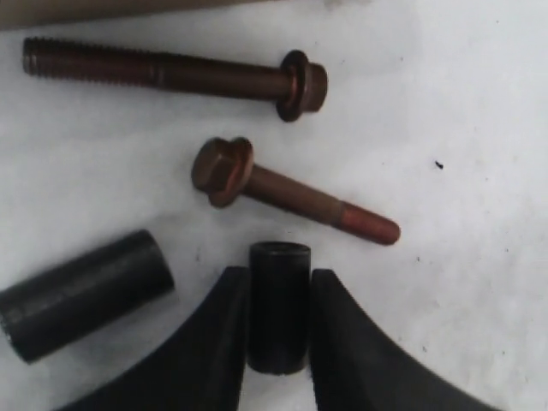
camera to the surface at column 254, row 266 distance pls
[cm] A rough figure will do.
It's roughly 11 centimeters from the lens.
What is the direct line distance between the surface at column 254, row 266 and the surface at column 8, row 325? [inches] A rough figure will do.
Approximately 2 inches.
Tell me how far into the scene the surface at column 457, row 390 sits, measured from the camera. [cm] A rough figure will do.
It's 7 centimeters away.
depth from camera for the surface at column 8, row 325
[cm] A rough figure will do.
It's roughly 8 centimeters from the lens.
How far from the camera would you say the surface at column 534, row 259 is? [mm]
Roughly 178 millimeters from the viewpoint.
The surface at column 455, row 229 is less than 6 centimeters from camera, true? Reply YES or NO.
NO.
